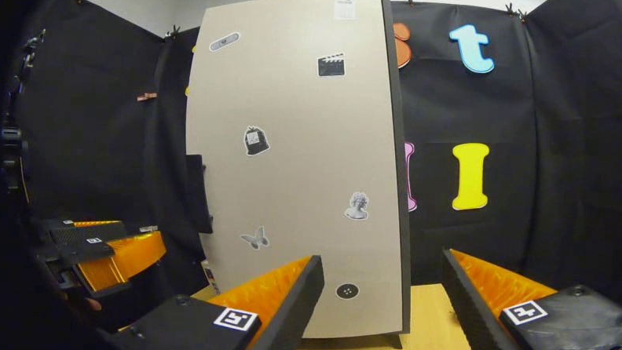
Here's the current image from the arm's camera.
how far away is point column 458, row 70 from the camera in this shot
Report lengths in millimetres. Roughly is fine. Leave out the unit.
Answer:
675
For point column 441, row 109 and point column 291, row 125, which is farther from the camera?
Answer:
point column 441, row 109
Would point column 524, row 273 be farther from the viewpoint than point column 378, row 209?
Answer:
Yes.
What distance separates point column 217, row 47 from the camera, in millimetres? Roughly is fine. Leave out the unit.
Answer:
369
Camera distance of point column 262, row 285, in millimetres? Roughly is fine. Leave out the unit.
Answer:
119
